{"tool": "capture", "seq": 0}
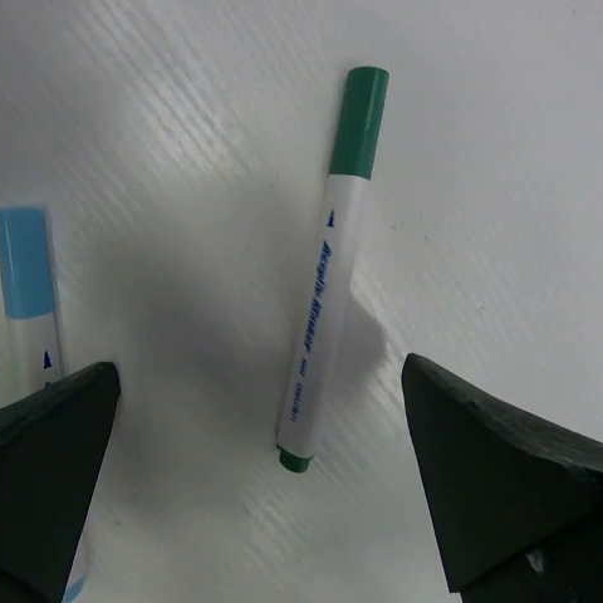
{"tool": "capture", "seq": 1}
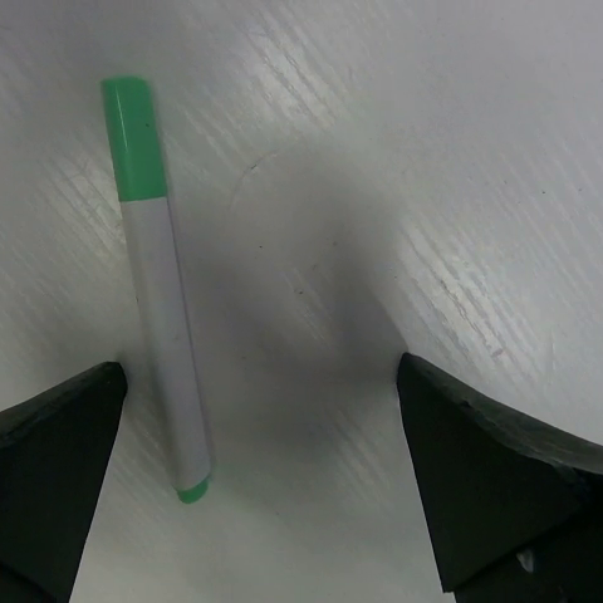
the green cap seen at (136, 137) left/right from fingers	left: 31 mm
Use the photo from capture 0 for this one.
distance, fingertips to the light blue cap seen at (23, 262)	73 mm
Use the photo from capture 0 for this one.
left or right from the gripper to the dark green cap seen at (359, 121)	right
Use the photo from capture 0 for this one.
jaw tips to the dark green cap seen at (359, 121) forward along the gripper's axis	49 mm
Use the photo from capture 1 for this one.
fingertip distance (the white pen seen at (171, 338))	27 mm
